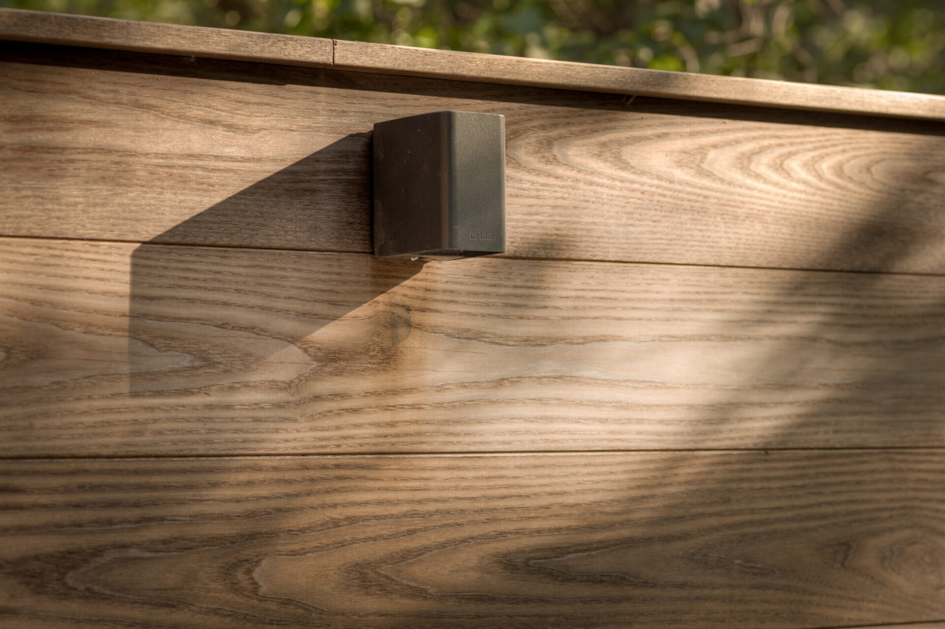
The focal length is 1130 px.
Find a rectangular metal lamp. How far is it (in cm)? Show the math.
Pixel: (439, 185)
Edge pixels: (425, 259), (456, 111)
Apparent size = sqrt((456 - 425)^2 + (259 - 111)^2) = 151 px
Actual size: about 10.4 cm
Depth = focal length * actual size / apparent size = 1130 * 10.4 / 151 = 77.8 cm
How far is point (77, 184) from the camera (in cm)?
77.6
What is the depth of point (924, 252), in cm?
96.9
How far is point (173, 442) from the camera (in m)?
0.793
